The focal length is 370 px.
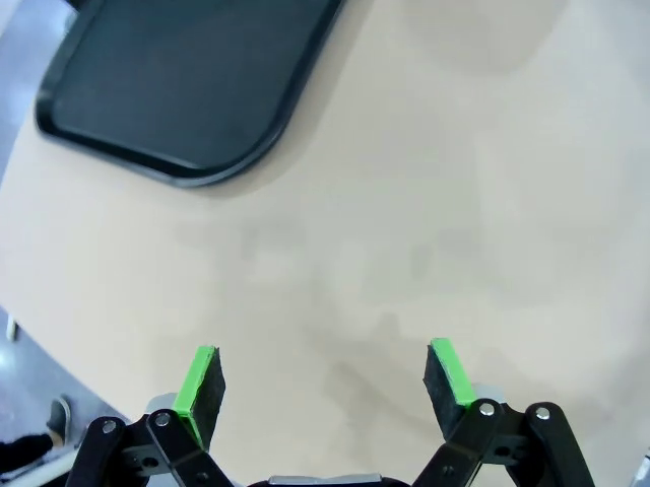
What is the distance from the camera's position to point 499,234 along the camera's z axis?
18.3cm

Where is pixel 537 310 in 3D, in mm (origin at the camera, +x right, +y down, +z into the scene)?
(117, 33, 176)

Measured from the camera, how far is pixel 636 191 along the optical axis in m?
0.167

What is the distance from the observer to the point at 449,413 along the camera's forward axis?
10.3 cm

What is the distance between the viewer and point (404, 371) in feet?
0.613

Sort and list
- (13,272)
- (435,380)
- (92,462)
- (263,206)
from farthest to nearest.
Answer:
(13,272) → (263,206) → (435,380) → (92,462)

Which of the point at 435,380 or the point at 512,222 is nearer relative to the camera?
the point at 435,380

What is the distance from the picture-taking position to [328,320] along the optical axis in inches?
7.74

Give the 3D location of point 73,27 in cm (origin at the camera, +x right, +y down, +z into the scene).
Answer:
(-24.3, -21.7, 24.9)

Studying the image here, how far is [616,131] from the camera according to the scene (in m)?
0.171

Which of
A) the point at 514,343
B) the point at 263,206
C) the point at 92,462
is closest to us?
the point at 92,462

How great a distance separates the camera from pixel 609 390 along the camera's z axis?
16.2cm

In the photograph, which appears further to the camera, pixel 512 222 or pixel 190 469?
pixel 512 222

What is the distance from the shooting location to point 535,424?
8.1 cm

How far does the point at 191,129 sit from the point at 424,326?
0.184 m

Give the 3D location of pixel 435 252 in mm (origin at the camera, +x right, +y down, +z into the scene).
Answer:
(59, 1, 189)

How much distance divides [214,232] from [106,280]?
0.307ft

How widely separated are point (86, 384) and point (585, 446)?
1.137 ft

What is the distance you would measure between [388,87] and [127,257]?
19.9 cm

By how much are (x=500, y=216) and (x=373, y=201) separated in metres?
0.071

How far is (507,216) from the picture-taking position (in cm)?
18.3

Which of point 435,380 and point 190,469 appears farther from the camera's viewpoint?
point 435,380

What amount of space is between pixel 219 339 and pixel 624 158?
0.903ft
